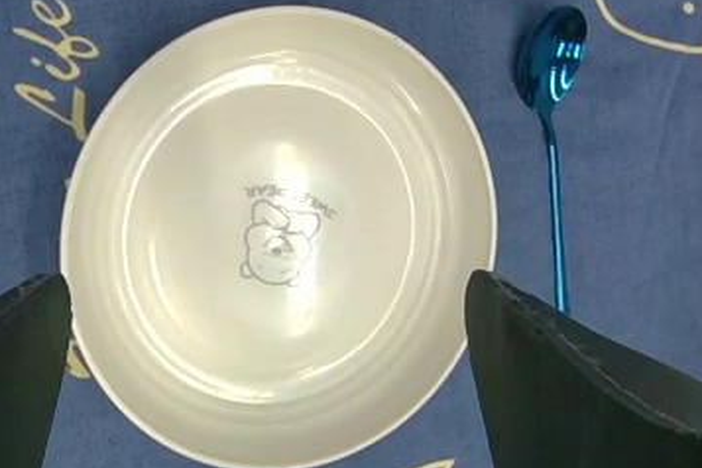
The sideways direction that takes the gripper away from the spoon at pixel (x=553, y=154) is left.
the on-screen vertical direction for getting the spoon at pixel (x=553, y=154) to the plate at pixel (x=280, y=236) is down
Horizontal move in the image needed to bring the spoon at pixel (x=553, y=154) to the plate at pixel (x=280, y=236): left.
